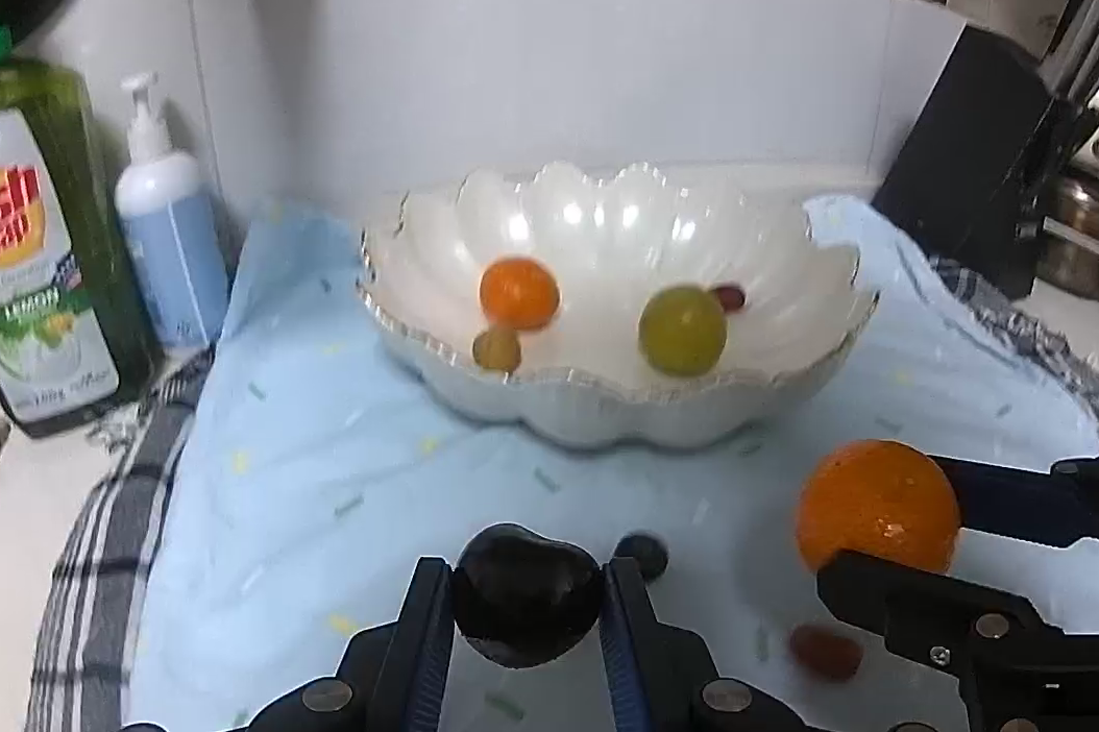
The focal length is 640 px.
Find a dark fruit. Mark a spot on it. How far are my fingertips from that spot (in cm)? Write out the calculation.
Where the fingertips would meet: pixel (524, 580), depth ≈ 13.1 cm
Dark fruit: pixel (527, 605), depth ≈ 11.2 cm
Forward = object depth - fingertip depth = 11.2 - 13.1 = -1.9 cm
Right of the fingertips ≈ 0.1 cm
Down from the fingertips ≈ 0.0 cm
Distance = √(forward² + right² + down²) = √((-1.9)² + 0.1² + 0.0²) = 1.9 cm
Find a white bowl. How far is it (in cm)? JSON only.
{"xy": [607, 413], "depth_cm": 25.3}
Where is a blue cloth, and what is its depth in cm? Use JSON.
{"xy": [282, 496], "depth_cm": 28.1}
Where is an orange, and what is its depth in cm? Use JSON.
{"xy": [876, 506], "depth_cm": 13.3}
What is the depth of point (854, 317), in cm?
29.5
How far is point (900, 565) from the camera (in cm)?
12.3
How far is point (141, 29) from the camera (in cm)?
30.3
